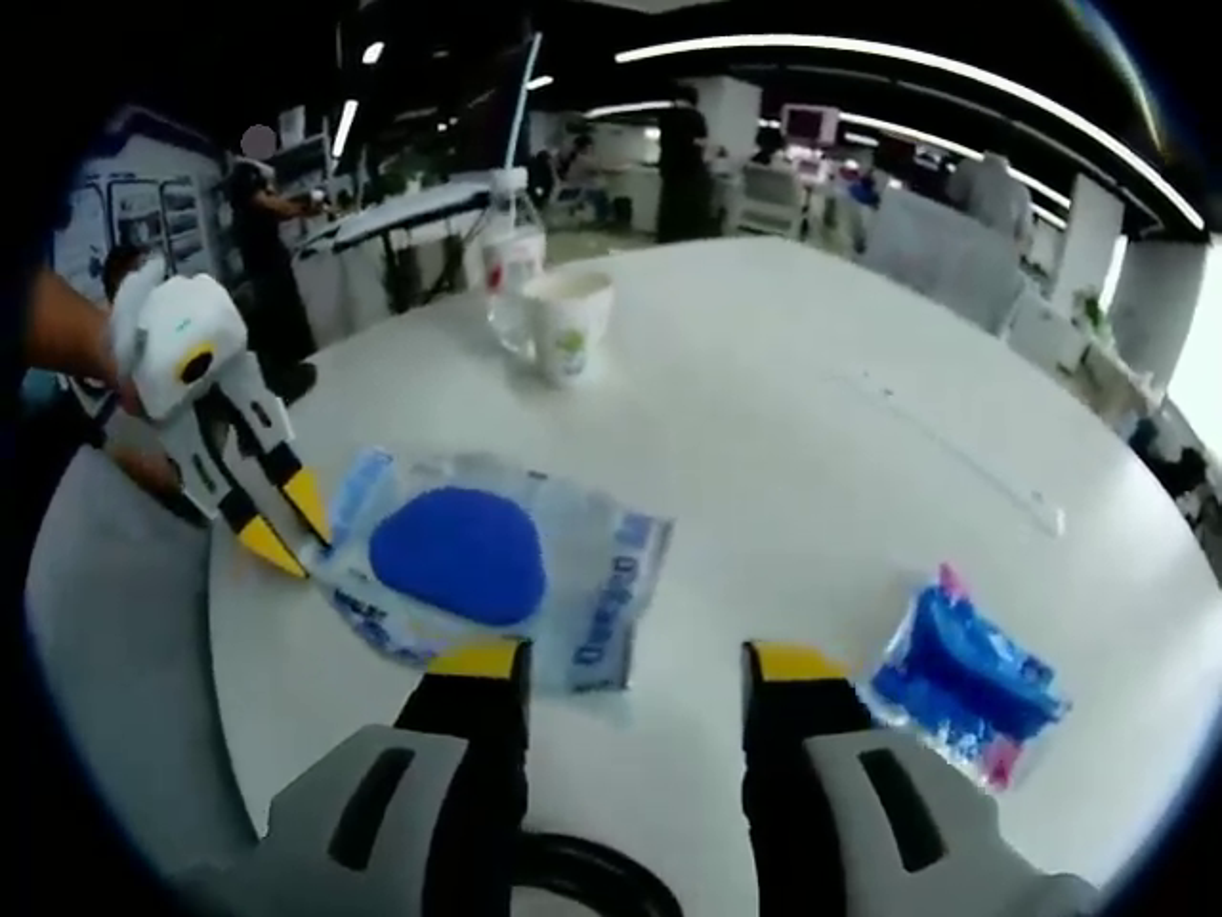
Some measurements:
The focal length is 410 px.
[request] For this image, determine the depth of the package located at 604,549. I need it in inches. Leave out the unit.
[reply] 8.4
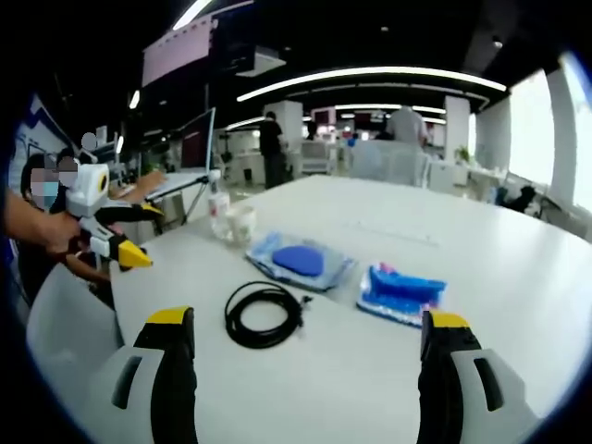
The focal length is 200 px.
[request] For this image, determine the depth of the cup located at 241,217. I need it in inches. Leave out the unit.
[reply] 16.2
